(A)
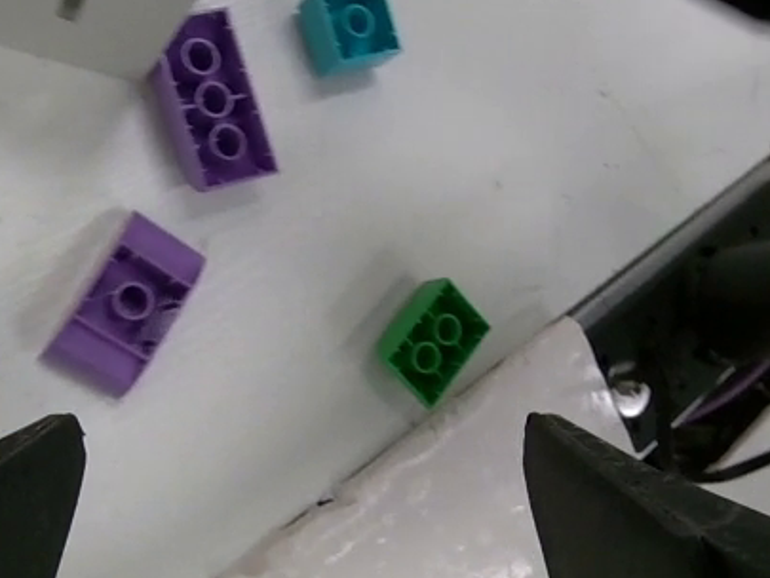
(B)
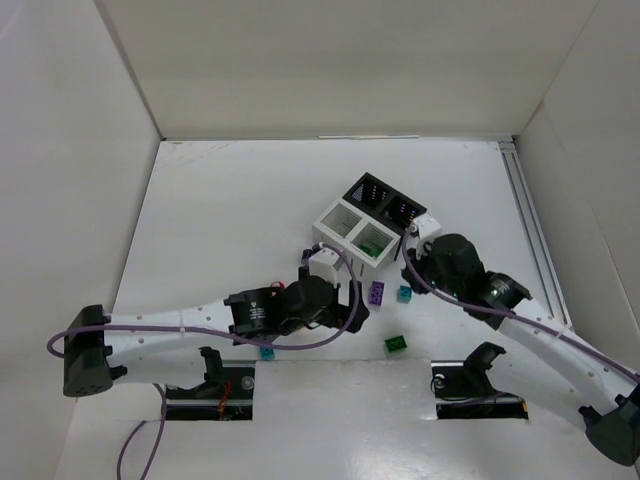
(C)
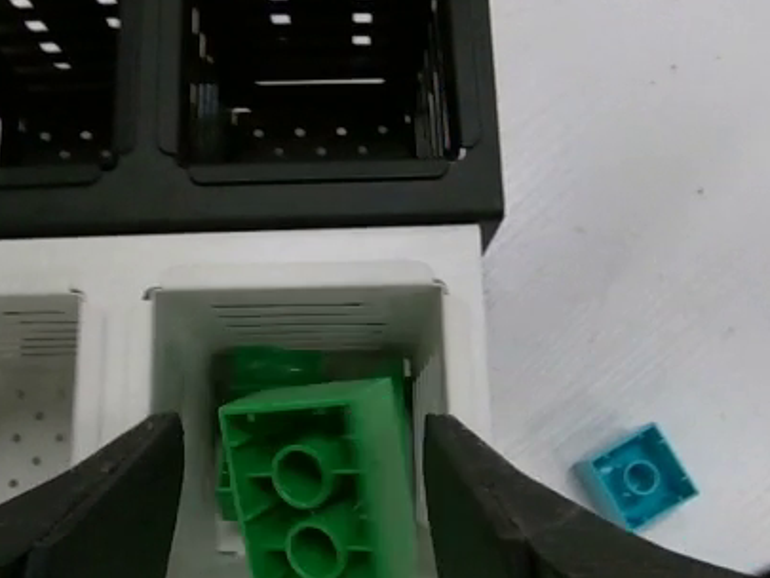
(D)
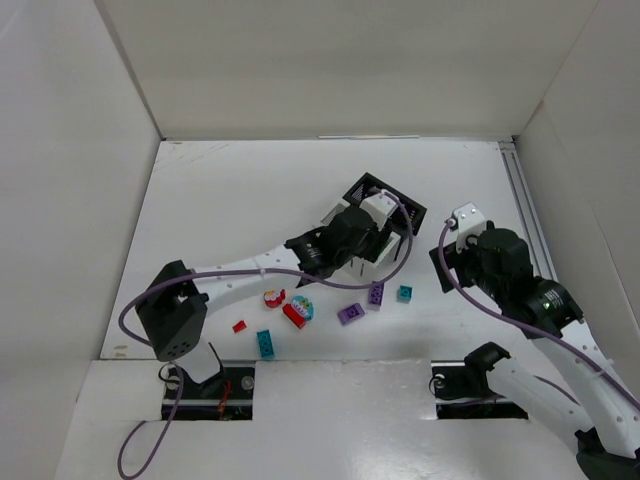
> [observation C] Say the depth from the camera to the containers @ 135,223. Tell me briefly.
Roughly 19.4 centimeters from the viewpoint.
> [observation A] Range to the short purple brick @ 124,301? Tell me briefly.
26.3 centimeters or so.
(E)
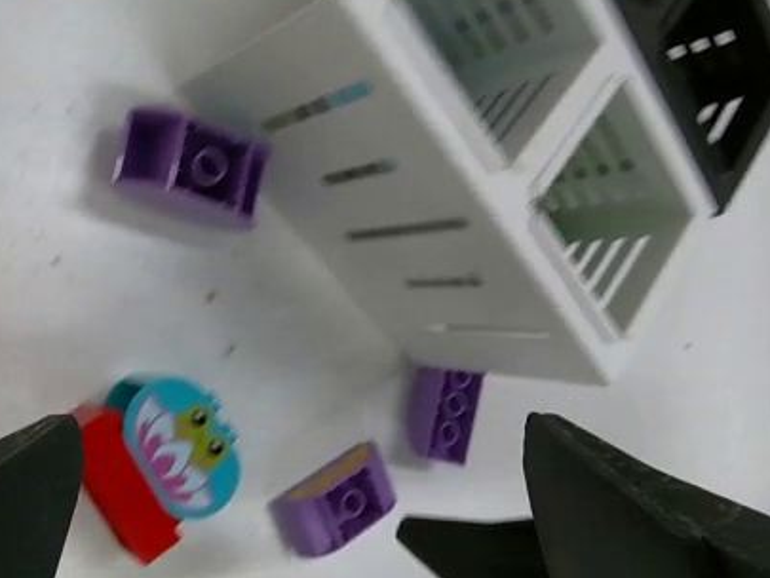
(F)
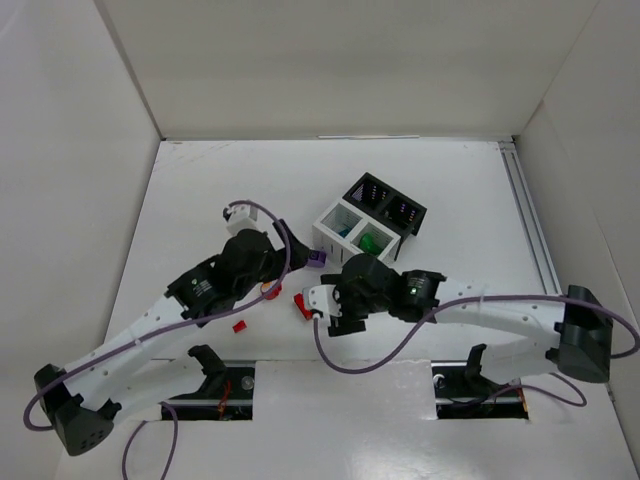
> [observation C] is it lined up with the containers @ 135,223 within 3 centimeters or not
no
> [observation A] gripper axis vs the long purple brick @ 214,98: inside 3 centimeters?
no
